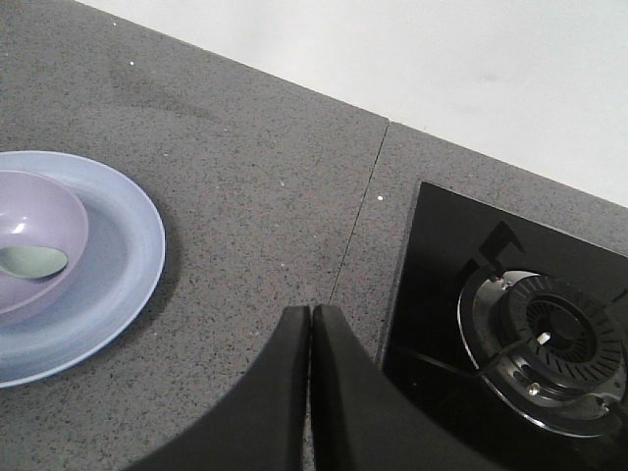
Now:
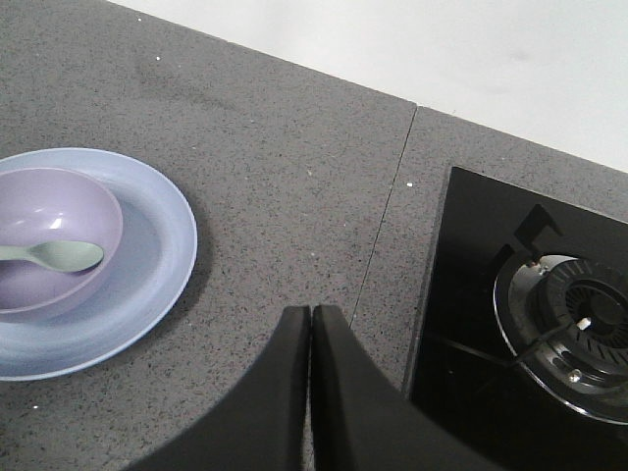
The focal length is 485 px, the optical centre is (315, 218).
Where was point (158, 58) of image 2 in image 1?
[132, 63]
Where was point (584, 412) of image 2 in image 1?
[542, 425]
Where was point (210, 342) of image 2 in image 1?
[175, 353]
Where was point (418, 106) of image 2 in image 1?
[390, 121]
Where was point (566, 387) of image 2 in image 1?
[525, 400]
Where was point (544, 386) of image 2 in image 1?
[504, 399]
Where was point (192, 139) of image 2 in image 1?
[164, 146]
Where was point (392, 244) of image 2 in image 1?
[362, 257]
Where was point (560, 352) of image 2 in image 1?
[520, 366]
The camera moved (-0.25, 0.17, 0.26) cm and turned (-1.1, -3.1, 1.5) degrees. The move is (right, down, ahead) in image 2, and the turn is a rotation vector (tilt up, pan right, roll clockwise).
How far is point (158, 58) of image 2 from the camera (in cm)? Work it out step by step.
In image 1: (132, 63)
Lens distortion: small
With the camera's turn undone = (132, 63) rotated by (1.1, 3.1, -1.5) degrees = (156, 60)
Disparity in x = 156 - 158 = -2 px, too small to triangulate
Depth by eye ≈ 61.3 cm
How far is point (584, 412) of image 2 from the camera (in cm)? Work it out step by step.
In image 1: (542, 425)
Lens distortion: small
With the camera's turn undone = (542, 425) rotated by (1.1, 3.1, -1.5) degrees = (578, 413)
Disparity in x = 578 - 584 = -6 px, too small to triangulate
Depth by eye ≈ 38.0 cm
